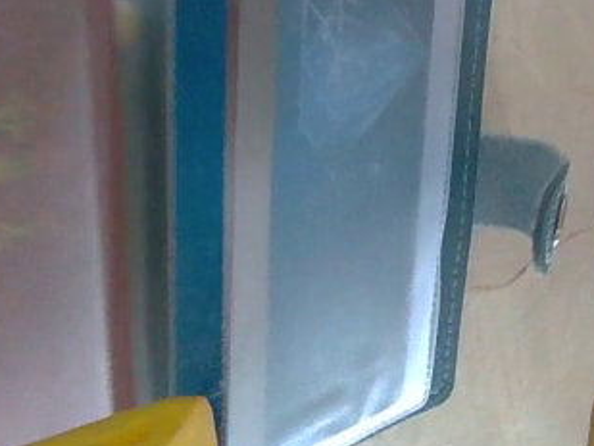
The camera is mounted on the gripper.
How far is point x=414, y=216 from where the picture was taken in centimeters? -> 14.8
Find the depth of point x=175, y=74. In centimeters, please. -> 10.7
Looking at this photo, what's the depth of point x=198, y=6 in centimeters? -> 10.6
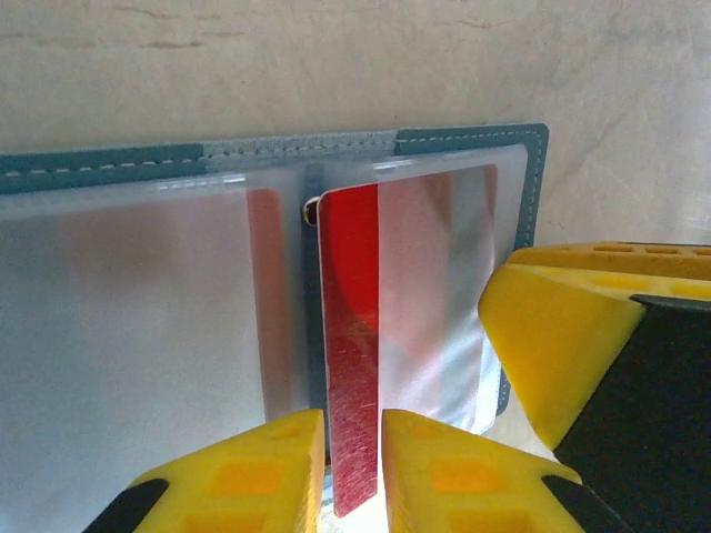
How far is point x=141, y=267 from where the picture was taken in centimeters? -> 7.5
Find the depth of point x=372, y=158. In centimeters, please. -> 9.9
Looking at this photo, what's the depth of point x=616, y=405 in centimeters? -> 8.0
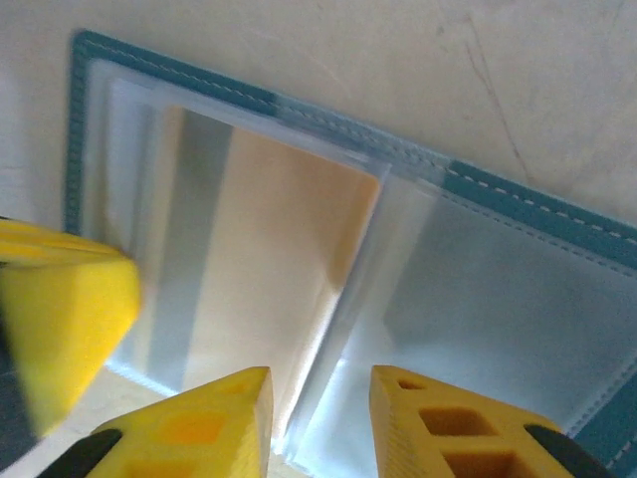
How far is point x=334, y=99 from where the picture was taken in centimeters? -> 9.2
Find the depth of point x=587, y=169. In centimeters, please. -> 8.0
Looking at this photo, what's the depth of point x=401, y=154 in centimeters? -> 9.1
